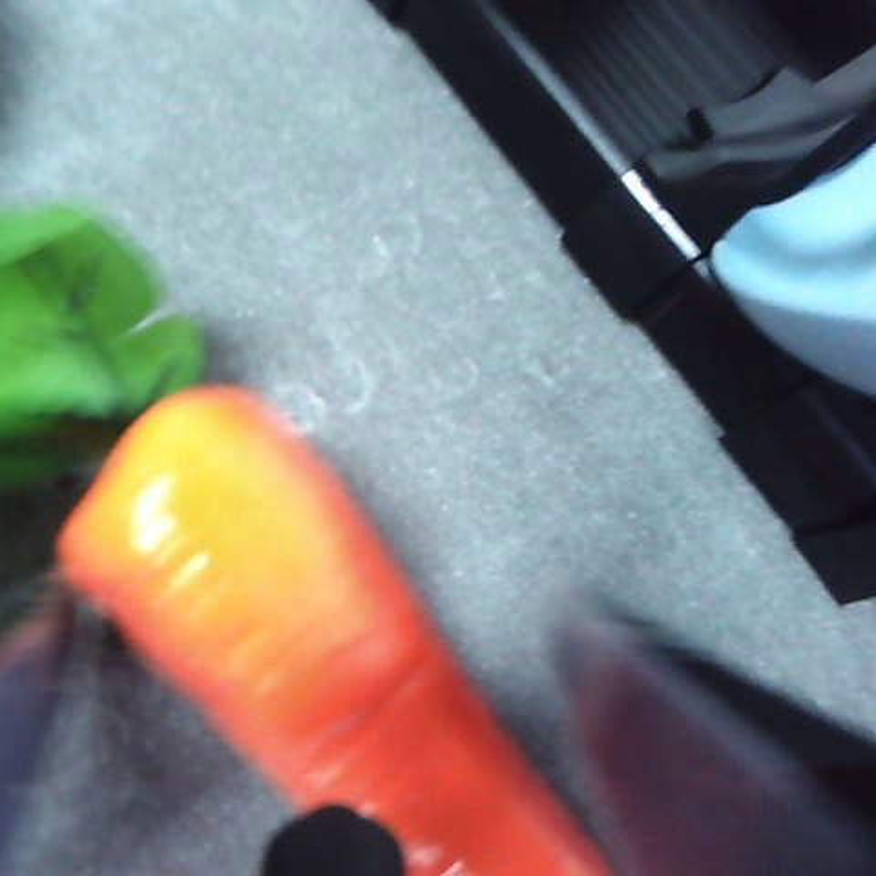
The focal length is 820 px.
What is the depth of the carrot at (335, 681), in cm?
11.5
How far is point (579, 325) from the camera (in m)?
0.186
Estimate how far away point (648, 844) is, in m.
0.090
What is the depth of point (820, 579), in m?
0.175
